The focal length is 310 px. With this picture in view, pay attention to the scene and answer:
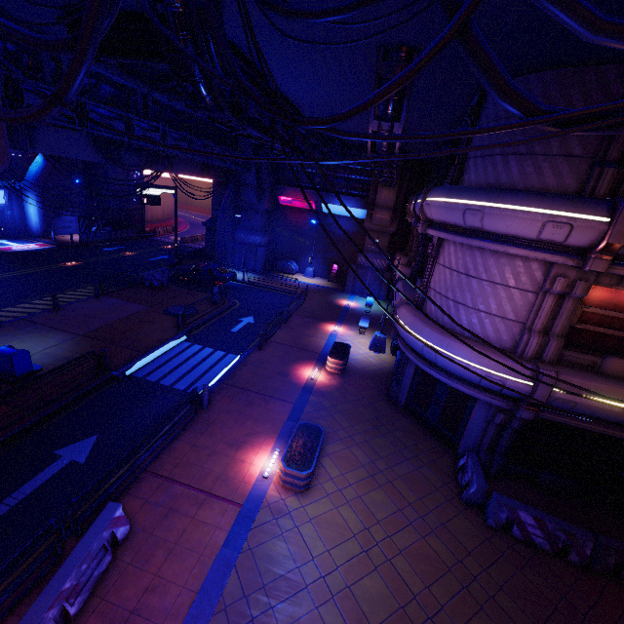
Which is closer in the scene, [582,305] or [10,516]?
[10,516]

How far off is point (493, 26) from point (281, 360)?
14425 mm

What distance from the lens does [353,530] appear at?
8625 millimetres

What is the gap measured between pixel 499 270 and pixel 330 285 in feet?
75.4

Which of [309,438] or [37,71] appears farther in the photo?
[37,71]

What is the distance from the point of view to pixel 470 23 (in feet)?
9.67

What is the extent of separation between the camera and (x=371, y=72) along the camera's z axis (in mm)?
10898

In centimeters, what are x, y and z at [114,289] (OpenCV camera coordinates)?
(-1460, -169, 2308)

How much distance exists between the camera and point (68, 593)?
6055 millimetres

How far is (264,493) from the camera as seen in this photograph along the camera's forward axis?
925cm

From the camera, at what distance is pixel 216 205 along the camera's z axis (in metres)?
34.0

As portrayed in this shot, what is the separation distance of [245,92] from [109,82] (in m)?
19.2

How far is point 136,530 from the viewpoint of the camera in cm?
782

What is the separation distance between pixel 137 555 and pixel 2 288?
21941mm

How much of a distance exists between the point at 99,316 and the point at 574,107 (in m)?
22.4

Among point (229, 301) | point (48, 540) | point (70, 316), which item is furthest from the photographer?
point (229, 301)

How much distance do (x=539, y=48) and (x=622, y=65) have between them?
1889 mm

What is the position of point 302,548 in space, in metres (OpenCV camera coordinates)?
(-0.24, 6.07, 8.01)

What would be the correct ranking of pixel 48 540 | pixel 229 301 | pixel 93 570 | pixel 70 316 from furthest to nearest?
pixel 229 301 > pixel 70 316 > pixel 48 540 > pixel 93 570

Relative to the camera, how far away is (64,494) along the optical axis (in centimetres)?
857

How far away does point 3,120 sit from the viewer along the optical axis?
4523 mm

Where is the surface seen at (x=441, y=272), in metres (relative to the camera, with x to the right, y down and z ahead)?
(4.87, -1.49, 11.75)

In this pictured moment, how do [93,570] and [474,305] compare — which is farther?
[474,305]
